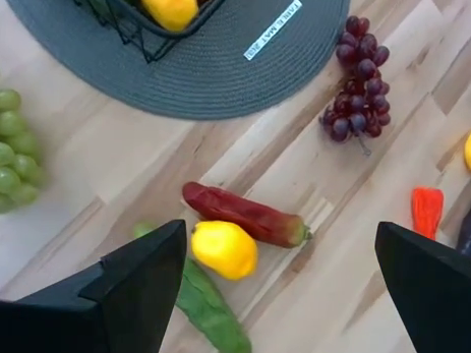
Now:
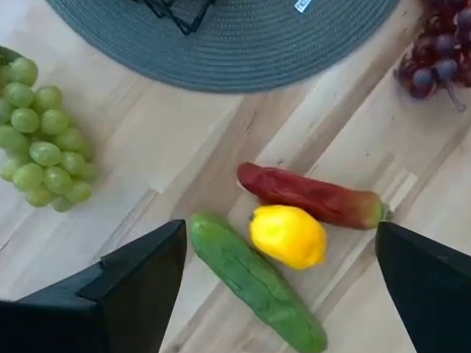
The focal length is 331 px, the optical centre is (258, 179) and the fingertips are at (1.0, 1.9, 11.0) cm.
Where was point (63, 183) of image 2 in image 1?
[12, 183]
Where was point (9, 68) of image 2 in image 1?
out of view
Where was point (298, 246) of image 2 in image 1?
[234, 257]
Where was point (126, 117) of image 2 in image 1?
[81, 128]
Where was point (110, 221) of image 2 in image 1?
[51, 226]
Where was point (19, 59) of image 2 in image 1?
out of view
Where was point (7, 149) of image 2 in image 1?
out of view
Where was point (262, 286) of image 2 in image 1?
[199, 293]
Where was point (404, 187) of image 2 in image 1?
[323, 213]
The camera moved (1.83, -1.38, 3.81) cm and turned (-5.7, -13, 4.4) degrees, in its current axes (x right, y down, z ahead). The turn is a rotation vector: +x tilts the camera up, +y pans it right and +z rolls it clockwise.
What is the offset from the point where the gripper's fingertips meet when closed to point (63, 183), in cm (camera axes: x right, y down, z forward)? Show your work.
Match in image 1: (12, 183)
Lens distortion: small
With the camera's turn undone = (12, 183) rotated by (5.7, 13, -4.4) degrees = (113, 165)
Shift in x = 113 − 63 = 50 px
Pixels from centre = 113 − 258 = -145 px
Depth = (focal length × move right − pixels from centre × move ahead) ÷ shift = (331 × 1.83 − (-145) × 3.81) ÷ 50 = (605.73 − (-552.45)) ÷ 50 = 1158.18 ÷ 50 = 23.2 cm
Right of the camera = (x − centre x) × depth ÷ focal length = (63 − 258) × 23.2 ÷ 331 = -13.7 cm
Down from the camera = (y − centre y) × depth ÷ focal length = (183 − 179) × 23.2 ÷ 331 = 0.3 cm
From the fingertips = (right, down, depth) − fingertips = (-13.7, 0.3, 23.2) − (1.0, 1.9, 11.0) = (-14.7, -1.6, 12.2) cm
Between the fingers? no
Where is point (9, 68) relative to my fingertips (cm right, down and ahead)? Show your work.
Match in image 1: out of view, so can't triangulate
Depth by eye ≈ 22.9 cm
Right of the camera ≈ -17.5 cm
Down from the camera ≈ -7.8 cm
From the fingertips = (right, down, depth) − fingertips = (-17.5, -7.8, 22.9) − (1.0, 1.9, 11.0) = (-18.5, -9.7, 11.9) cm
Between the fingers? no
